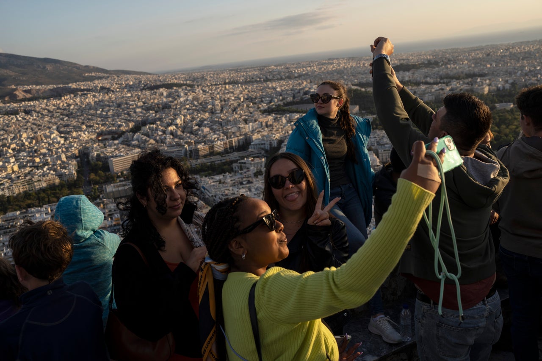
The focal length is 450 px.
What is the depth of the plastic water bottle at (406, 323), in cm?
191.9
